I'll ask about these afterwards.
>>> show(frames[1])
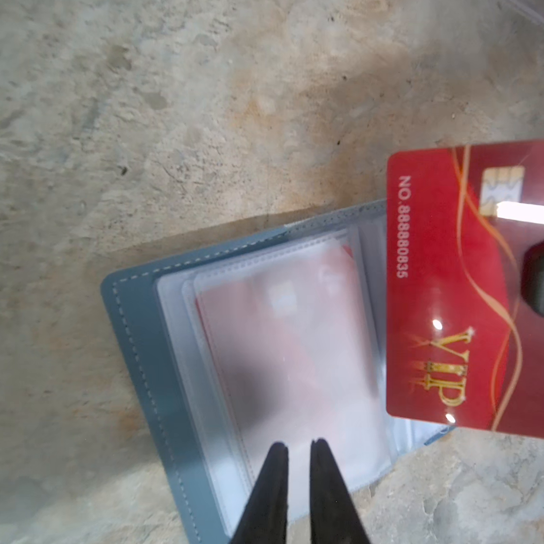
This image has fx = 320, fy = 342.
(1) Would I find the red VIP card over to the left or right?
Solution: right
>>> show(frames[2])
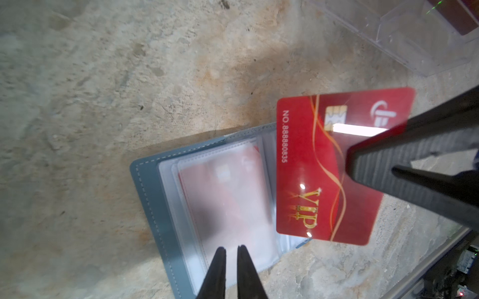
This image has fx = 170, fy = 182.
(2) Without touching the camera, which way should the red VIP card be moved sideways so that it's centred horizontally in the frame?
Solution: left
